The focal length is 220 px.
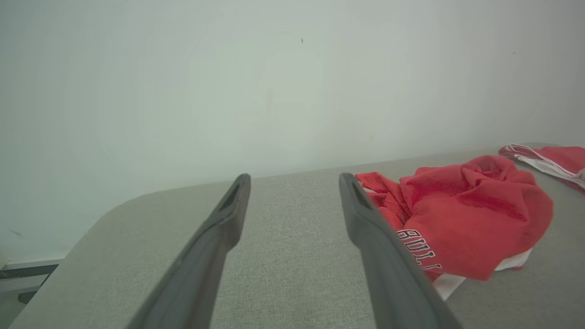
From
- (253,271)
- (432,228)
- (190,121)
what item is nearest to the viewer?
(432,228)

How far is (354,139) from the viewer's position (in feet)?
2.034

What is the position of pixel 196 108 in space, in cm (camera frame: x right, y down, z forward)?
(-23.3, -15.8, 53.0)

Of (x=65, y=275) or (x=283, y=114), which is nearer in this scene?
(x=65, y=275)

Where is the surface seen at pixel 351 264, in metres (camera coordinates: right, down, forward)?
(0.067, 0.106, 0.262)

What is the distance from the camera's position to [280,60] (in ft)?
1.667

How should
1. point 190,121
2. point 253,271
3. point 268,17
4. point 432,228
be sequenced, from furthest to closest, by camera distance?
1. point 190,121
2. point 268,17
3. point 253,271
4. point 432,228

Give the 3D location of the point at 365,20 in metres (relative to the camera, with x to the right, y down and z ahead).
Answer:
(0.160, -0.347, 0.494)

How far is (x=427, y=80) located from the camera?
57.1cm

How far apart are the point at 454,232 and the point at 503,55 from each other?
0.657 metres

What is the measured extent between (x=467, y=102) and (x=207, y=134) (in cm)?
71.2

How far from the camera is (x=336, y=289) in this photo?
239 mm

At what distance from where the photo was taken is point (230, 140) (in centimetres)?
57.5

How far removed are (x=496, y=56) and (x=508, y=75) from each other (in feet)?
0.248

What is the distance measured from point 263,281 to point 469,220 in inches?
8.63

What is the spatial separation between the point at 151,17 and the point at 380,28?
0.494 meters

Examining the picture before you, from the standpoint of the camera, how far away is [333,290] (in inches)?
9.39

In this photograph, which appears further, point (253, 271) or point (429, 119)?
point (429, 119)

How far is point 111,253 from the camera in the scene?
0.319 metres

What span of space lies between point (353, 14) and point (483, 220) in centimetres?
49.0

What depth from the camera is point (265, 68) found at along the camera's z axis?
511mm

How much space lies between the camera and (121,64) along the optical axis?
471 mm

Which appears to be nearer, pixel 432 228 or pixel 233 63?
pixel 432 228
